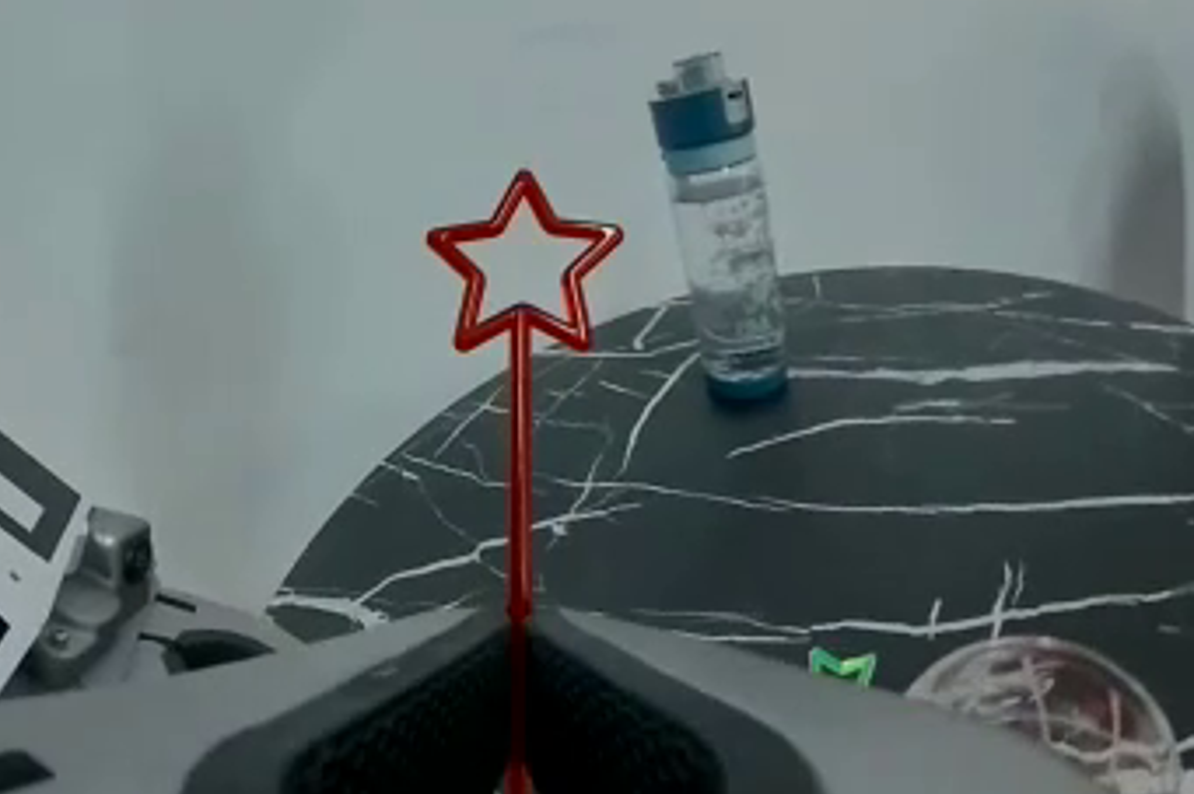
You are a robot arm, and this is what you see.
- To grasp the bottle, what opening width is needed?
[A] 13.9 centimetres
[B] 6.5 centimetres
[C] 29.7 centimetres
[D] 3.0 centimetres
- [B] 6.5 centimetres
- Find the depth of the bottle.
[A] 31.5 centimetres
[B] 64.8 centimetres
- [A] 31.5 centimetres
